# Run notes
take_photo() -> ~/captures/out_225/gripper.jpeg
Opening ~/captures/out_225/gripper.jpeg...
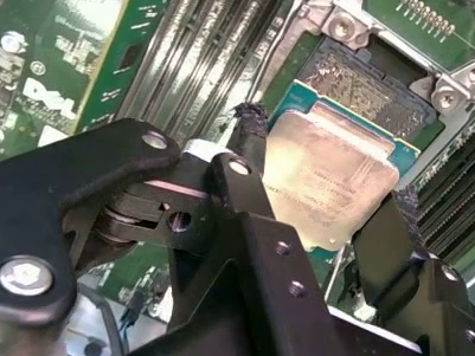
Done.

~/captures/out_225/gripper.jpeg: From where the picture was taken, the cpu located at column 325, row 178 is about 14.3 cm away.
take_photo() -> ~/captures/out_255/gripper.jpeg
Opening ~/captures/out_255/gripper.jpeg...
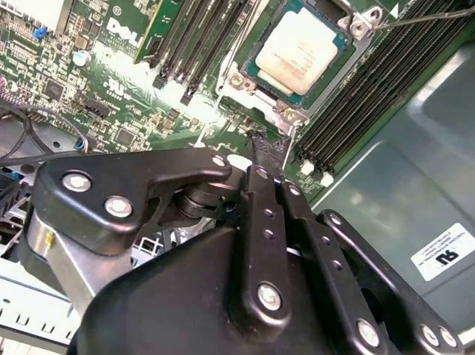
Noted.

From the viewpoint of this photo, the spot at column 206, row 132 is 22.9 cm away.
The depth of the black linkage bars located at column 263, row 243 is 7.8 cm.
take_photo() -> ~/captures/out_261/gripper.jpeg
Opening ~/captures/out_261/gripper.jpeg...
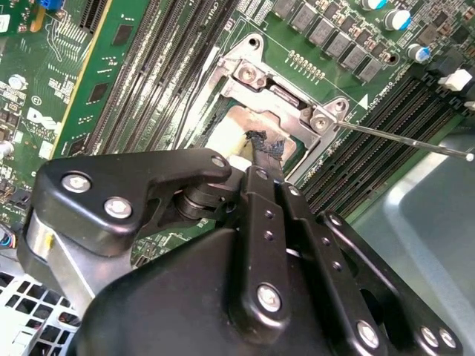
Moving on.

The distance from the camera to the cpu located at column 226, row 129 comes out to 15.6 cm.
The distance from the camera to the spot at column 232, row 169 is 12.7 cm.
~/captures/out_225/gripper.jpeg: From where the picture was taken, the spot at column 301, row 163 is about 14.1 cm away.
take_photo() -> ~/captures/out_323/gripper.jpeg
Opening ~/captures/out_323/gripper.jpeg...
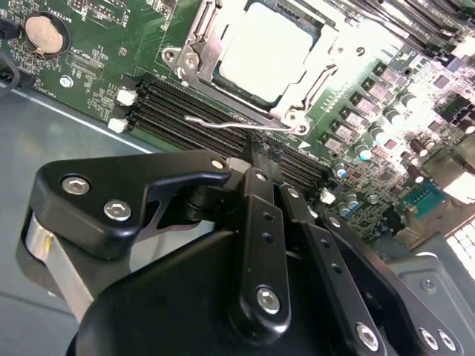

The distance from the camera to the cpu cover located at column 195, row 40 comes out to 16.2 cm.
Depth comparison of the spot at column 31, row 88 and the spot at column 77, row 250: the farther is the spot at column 31, row 88.
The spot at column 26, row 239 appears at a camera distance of 7.6 cm.
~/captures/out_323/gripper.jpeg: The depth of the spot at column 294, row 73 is 16.7 cm.
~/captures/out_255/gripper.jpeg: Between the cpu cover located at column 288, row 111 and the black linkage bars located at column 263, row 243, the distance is 15.2 cm.
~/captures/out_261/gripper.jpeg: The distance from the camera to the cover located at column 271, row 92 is 14.7 cm.
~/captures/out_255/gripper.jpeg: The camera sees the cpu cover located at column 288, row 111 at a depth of 21.2 cm.
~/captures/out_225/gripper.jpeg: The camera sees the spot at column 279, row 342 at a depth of 6.5 cm.
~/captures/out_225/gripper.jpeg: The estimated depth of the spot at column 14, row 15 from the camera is 18.0 cm.
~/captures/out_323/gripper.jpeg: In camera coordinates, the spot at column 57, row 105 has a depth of 19.0 cm.
